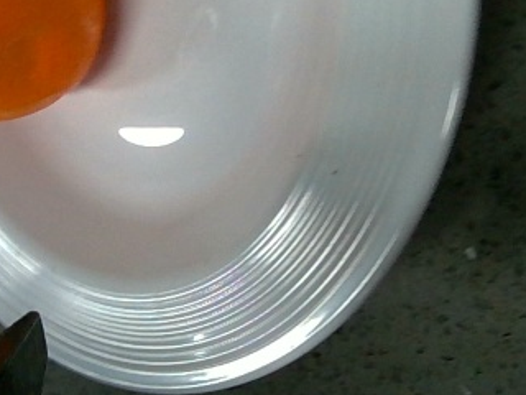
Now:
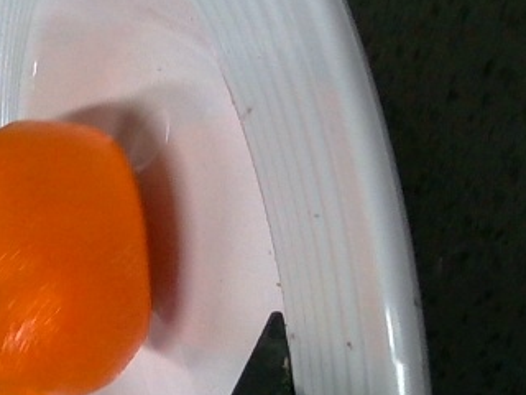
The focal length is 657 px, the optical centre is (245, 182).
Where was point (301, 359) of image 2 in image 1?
on the gripper
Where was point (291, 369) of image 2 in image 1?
on the gripper
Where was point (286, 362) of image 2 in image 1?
on the gripper
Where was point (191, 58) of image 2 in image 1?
out of view
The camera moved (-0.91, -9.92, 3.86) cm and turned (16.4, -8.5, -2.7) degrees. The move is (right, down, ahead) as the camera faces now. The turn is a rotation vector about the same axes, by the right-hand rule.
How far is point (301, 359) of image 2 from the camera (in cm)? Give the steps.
Same point in image 1: it moves with the camera, so can't triangulate
Depth by eye ≈ 7.7 cm
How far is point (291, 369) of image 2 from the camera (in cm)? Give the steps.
Same point in image 1: it moves with the camera, so can't triangulate
Depth by eye ≈ 8.2 cm
